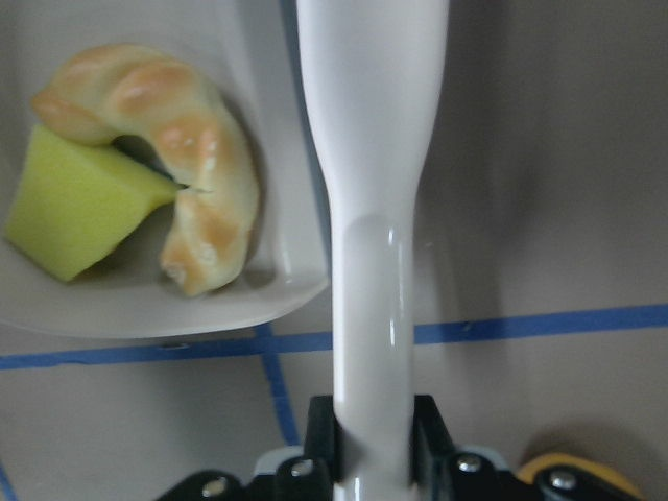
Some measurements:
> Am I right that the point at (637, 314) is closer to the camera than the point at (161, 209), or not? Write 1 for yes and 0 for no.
1
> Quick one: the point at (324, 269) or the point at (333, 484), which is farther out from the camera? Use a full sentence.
Of the pair the point at (333, 484) and the point at (324, 269), the one farther out is the point at (324, 269).
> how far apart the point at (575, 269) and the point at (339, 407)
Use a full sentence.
The estimated distance from the point at (339, 407) to the point at (575, 269) is 11.4 centimeters.
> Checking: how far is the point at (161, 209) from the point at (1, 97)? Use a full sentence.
The distance of the point at (161, 209) from the point at (1, 97) is about 10.5 centimeters.
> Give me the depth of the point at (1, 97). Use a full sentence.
The estimated depth of the point at (1, 97) from the camera is 24.0 centimeters.
